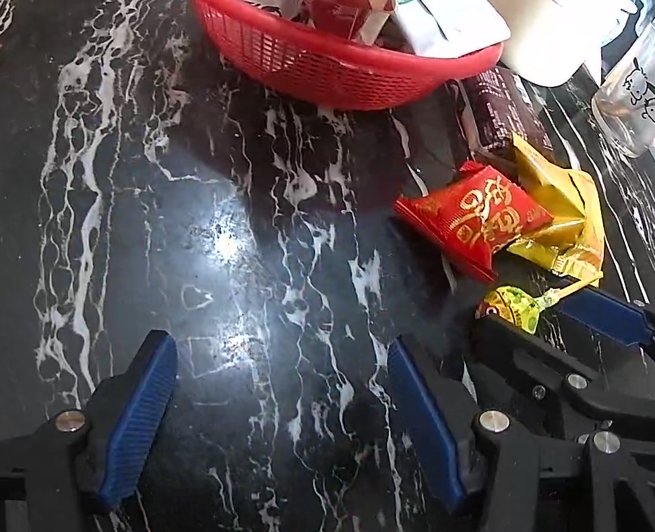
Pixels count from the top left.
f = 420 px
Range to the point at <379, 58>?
~132 millimeters

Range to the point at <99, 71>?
~162 millimeters

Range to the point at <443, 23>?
~166 millimeters

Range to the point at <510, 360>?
~130 millimeters

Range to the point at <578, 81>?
~333 millimeters

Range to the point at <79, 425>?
~70 millimeters

